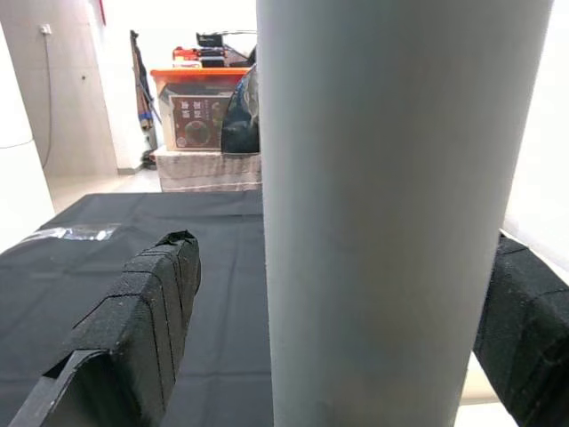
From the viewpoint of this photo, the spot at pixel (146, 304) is 2.7 inches away.
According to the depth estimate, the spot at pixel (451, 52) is 1.7 inches from the camera.
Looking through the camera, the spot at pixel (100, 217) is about 28.9 inches away.
